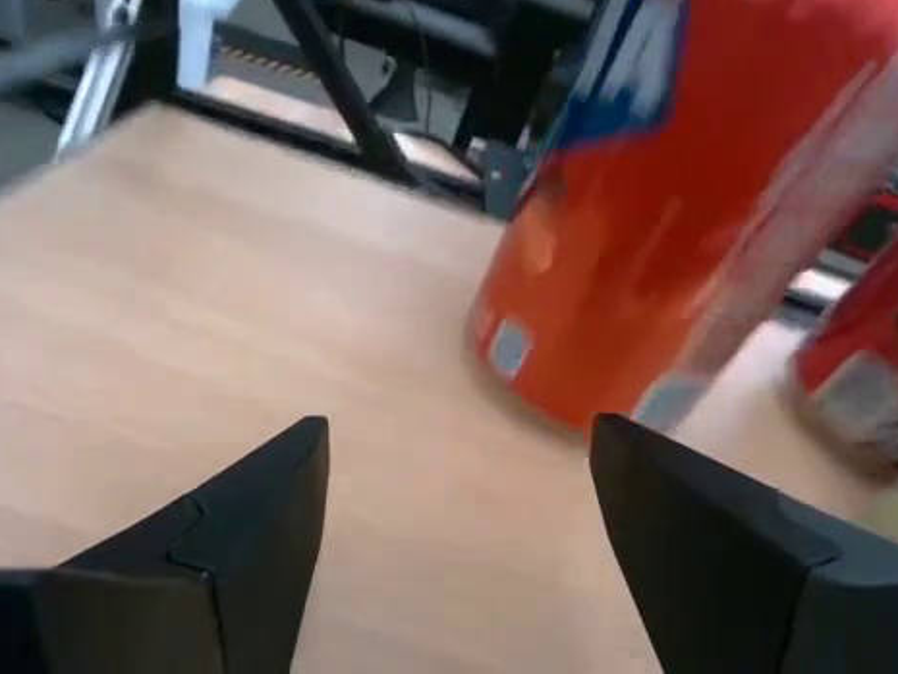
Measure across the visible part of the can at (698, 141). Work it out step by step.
True size ≈ 6.1 cm
Edge pixels: (585, 50), (824, 243)
Size in the image = √((824 − 585)² + (243 − 50)²) = 307 px
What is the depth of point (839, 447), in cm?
18.6
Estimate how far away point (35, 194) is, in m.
0.179
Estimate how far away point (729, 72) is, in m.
0.108
